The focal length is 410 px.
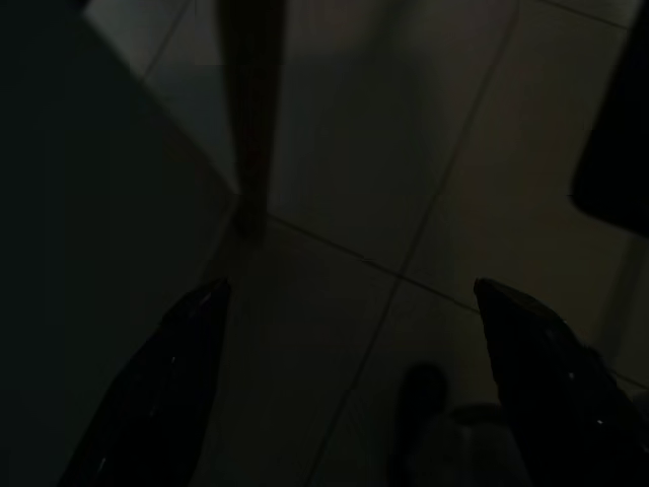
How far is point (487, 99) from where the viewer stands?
2.468ft

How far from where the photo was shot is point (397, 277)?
0.66 meters

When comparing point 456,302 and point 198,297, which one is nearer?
point 198,297

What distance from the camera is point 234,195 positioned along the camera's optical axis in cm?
59.2

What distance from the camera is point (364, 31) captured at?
80.5 cm

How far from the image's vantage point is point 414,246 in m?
0.66

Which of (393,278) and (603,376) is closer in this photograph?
(603,376)

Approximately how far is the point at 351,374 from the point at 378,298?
121 mm

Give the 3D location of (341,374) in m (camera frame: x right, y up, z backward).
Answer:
(0.020, -0.196, -0.614)

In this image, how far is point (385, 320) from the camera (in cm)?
63.7

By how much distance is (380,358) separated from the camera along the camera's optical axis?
2.039 ft

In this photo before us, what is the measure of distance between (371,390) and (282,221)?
0.967 feet

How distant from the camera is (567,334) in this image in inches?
3.22

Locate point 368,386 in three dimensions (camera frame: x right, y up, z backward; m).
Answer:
(0.060, -0.212, -0.611)

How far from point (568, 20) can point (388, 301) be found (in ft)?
2.19

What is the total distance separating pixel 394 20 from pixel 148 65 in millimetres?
483

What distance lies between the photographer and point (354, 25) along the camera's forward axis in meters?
0.81

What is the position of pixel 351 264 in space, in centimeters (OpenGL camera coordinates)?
(3.7, -3.4, -65.8)

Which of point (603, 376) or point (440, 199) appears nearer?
point (603, 376)

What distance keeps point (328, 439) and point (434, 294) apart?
26.7cm

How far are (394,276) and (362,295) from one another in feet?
0.20
